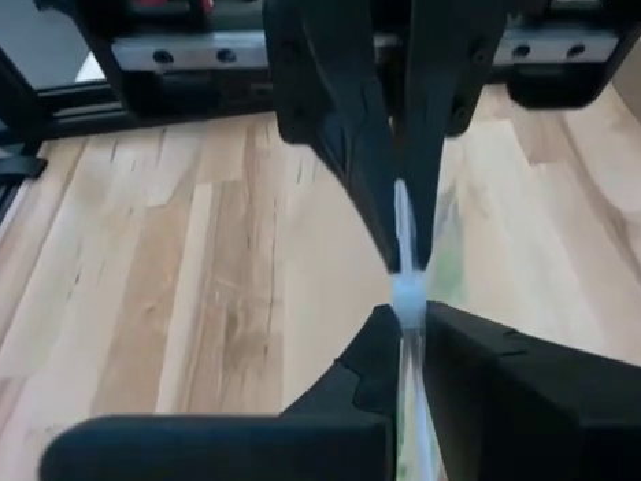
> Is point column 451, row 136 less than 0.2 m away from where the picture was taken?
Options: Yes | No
Yes
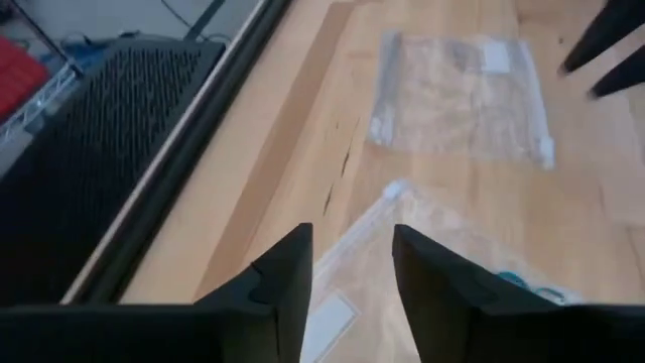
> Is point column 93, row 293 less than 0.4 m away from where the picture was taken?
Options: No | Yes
Yes
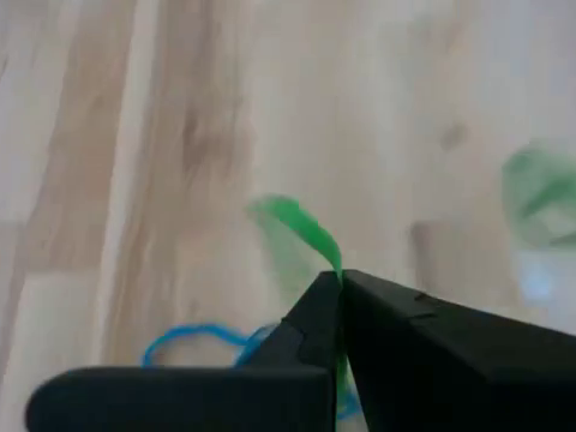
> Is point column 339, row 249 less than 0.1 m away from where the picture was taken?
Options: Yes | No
No
